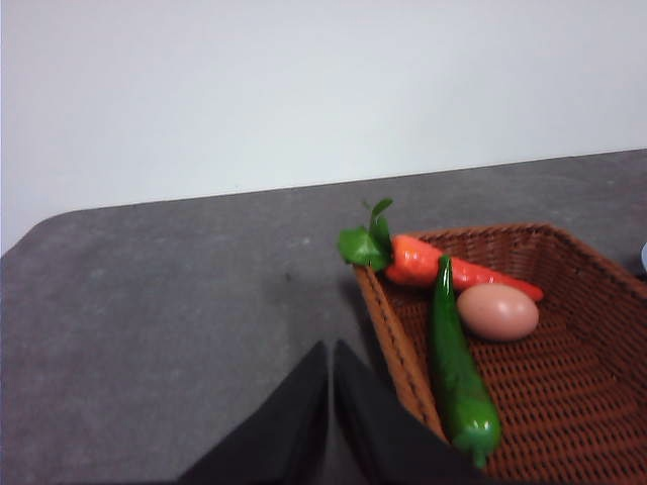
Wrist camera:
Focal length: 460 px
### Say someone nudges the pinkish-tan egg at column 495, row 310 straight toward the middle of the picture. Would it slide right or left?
left

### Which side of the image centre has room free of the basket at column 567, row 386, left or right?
left

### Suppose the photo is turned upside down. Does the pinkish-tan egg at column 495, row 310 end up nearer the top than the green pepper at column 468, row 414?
no

